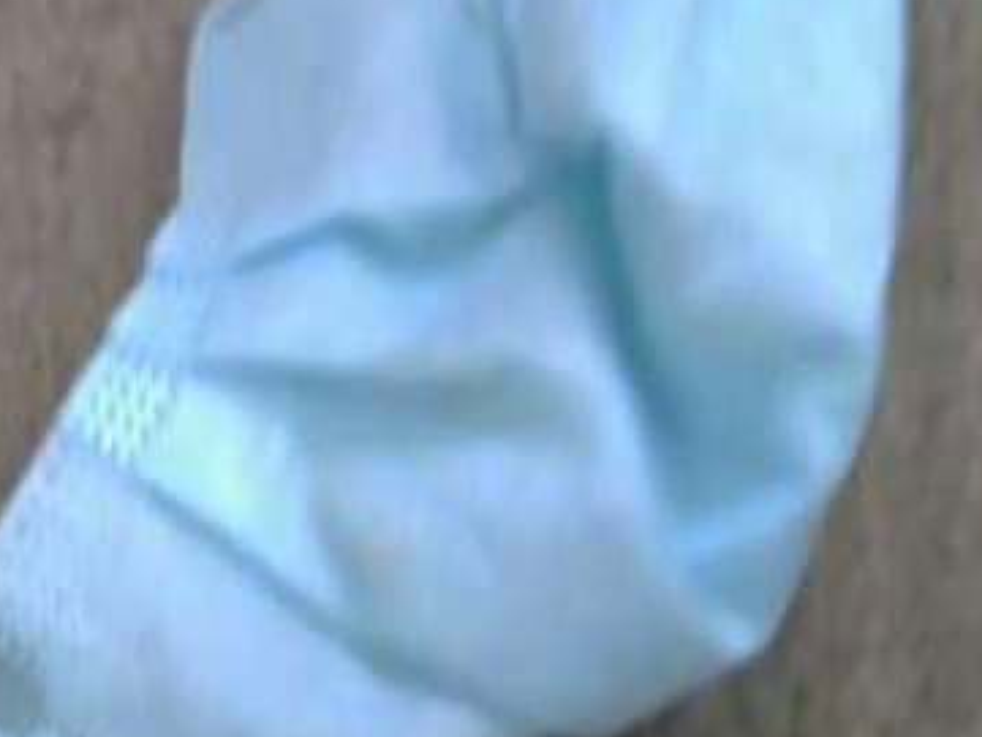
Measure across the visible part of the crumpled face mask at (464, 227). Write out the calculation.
True size ≈ 8.0 cm
Endpoints: (185, 111), (873, 398)
Apparent size = sqrt((873 - 185)^2 + (398 - 111)^2) = 745 px
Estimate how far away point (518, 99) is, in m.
0.13
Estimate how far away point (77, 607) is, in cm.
12.6
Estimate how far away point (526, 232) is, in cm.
13.1
